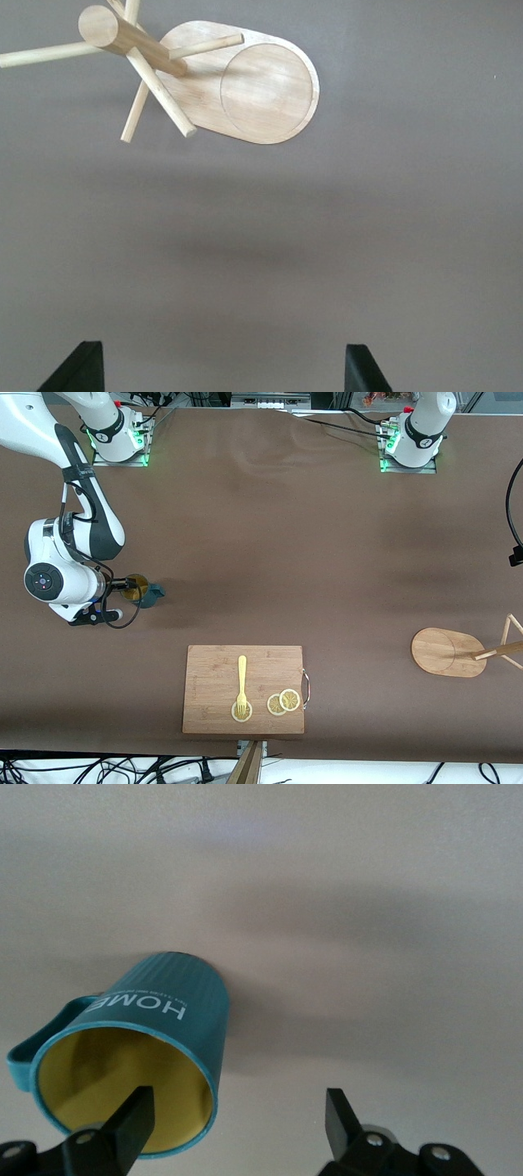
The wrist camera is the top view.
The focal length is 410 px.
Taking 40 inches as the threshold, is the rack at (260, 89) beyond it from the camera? no
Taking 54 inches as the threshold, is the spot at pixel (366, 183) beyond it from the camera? no
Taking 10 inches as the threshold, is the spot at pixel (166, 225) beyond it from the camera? yes
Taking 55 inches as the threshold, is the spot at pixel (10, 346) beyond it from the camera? no
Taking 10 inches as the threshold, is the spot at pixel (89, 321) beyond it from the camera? yes
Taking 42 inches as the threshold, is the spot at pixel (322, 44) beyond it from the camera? no
